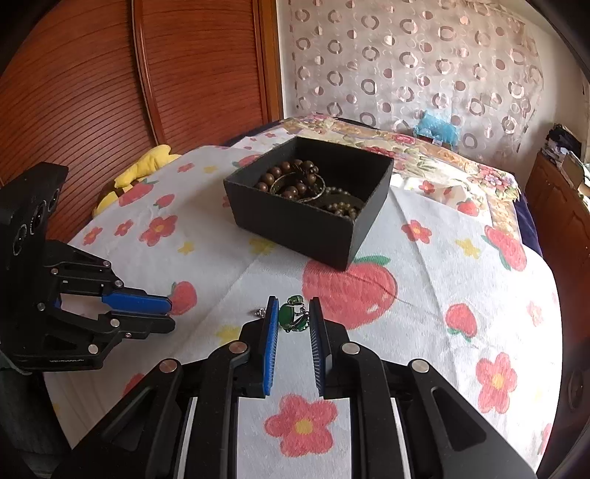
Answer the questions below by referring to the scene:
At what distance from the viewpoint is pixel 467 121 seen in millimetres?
1215

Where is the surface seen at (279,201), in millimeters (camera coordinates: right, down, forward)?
(-11, -36, 173)

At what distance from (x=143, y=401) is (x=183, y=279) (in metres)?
0.156

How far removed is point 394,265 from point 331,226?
0.076m

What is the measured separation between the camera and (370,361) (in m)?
0.070

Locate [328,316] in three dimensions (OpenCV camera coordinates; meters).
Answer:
(0.025, 0.050, 0.162)

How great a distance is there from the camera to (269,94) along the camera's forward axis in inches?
45.38

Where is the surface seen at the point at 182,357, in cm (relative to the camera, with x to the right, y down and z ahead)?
(-8.4, 8.2, 14.2)

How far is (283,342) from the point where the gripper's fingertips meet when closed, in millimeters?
38

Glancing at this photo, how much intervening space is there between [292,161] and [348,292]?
15.9cm

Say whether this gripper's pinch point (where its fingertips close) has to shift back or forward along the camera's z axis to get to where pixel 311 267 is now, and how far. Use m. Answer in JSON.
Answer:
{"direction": "forward", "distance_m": 0.066}

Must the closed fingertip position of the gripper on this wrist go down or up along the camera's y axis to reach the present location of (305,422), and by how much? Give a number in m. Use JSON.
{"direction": "down", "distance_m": 0.072}

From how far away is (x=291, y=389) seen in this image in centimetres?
12.7

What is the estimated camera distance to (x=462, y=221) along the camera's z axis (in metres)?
0.224

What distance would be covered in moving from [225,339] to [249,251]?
0.088 m

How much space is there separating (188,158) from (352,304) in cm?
40.6

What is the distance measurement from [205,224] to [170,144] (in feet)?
2.666

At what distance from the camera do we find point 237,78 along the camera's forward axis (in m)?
0.912

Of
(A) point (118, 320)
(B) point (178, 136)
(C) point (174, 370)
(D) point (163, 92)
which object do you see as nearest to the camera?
(C) point (174, 370)

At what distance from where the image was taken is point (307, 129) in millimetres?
1133

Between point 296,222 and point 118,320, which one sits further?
point 296,222

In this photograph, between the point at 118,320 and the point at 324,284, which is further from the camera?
the point at 324,284

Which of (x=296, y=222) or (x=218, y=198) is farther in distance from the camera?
(x=218, y=198)

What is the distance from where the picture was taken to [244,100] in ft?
3.379

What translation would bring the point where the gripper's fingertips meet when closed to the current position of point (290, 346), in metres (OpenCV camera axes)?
(-0.004, 0.032, 0.019)

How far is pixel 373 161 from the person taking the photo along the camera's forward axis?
0.224m

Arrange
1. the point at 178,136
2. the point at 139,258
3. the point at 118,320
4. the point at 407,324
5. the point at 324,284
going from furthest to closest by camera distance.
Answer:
1. the point at 178,136
2. the point at 139,258
3. the point at 324,284
4. the point at 407,324
5. the point at 118,320
